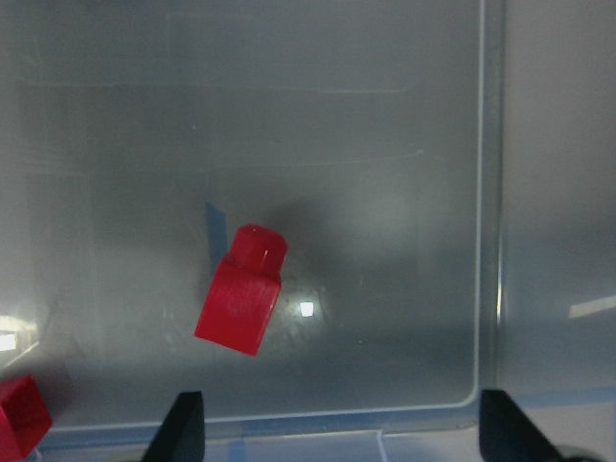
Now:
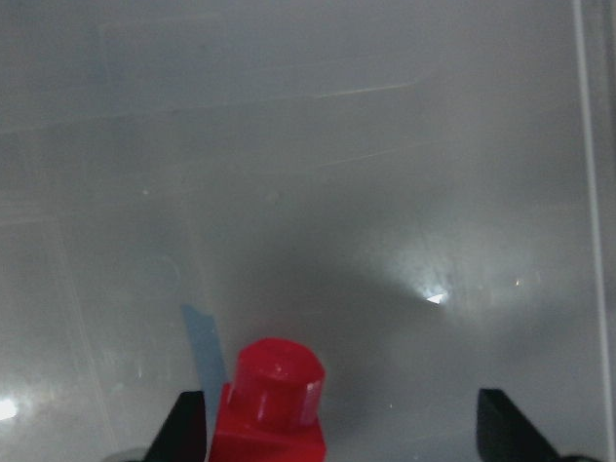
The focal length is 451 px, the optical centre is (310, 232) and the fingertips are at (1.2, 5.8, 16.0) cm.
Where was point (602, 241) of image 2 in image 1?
[485, 216]
